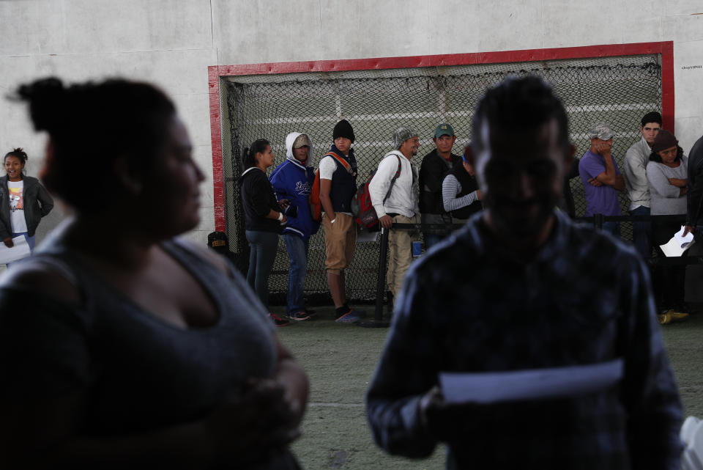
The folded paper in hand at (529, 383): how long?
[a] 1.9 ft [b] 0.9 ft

b

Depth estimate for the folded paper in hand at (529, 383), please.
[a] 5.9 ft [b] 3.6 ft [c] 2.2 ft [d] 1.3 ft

a

